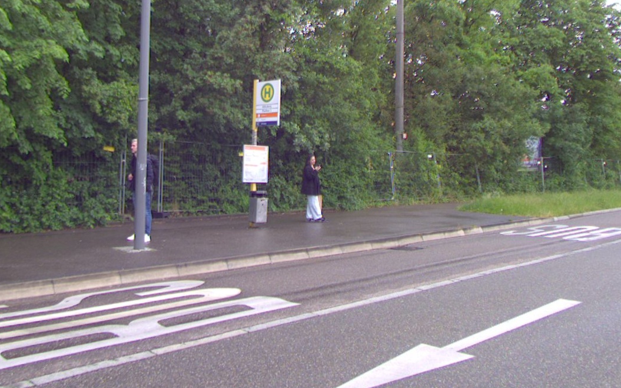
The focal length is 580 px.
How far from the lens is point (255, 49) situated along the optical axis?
1721cm

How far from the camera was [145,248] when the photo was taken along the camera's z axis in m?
9.80

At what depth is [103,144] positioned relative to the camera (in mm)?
13174

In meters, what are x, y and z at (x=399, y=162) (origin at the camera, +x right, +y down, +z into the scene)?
(3.45, -1.22, 24.01)

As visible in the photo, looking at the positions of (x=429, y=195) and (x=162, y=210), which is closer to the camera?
(x=162, y=210)

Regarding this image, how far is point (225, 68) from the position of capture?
1556cm

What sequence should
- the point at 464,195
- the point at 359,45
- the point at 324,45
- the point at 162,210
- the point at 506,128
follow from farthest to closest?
the point at 506,128, the point at 464,195, the point at 359,45, the point at 324,45, the point at 162,210

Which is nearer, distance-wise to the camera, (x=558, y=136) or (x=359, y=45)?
(x=359, y=45)

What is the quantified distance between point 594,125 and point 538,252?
92.4 feet

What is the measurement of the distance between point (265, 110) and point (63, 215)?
200 inches

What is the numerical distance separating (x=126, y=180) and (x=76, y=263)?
2926 millimetres

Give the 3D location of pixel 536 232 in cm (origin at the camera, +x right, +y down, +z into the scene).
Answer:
(555, 91, 1563)

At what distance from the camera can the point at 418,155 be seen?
81.1 feet

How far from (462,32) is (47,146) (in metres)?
20.7

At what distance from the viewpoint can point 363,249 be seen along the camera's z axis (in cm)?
1201

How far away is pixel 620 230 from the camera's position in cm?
1659

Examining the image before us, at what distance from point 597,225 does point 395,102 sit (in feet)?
30.9

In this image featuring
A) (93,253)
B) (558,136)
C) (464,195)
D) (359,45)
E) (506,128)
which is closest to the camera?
(93,253)

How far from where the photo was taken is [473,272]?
947cm

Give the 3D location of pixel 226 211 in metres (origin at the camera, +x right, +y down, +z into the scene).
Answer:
(-2.39, 0.49, 16.44)

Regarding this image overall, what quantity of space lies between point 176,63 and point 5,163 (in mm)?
5404

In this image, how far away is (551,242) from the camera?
1391 cm

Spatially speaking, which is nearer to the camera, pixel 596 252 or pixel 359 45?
pixel 596 252
